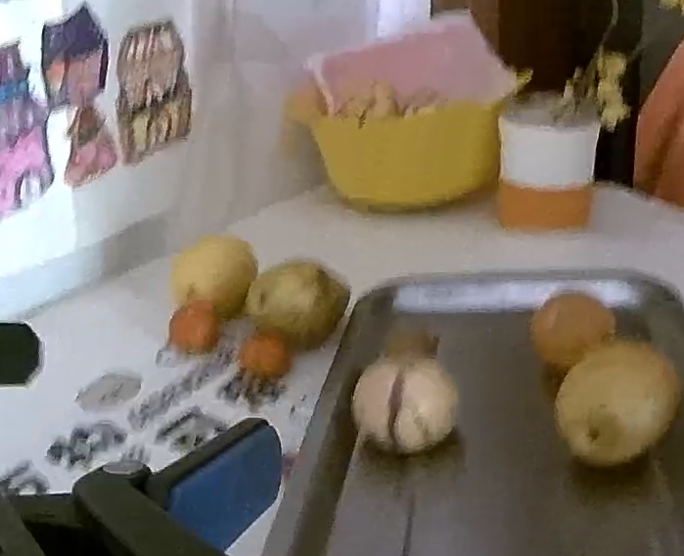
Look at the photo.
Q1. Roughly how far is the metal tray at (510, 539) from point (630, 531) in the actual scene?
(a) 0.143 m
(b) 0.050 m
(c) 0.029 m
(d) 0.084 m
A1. (b) 0.050 m

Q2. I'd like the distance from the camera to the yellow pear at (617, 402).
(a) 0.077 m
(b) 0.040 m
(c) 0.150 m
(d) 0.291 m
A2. (d) 0.291 m

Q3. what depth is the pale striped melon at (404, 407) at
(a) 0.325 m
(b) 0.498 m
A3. (a) 0.325 m

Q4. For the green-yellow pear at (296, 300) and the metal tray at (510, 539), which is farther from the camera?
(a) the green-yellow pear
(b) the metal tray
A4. (a) the green-yellow pear

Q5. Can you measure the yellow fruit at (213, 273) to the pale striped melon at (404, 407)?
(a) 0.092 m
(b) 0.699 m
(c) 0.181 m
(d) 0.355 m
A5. (c) 0.181 m

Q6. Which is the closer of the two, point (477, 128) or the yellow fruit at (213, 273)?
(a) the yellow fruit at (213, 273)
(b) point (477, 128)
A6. (a) the yellow fruit at (213, 273)

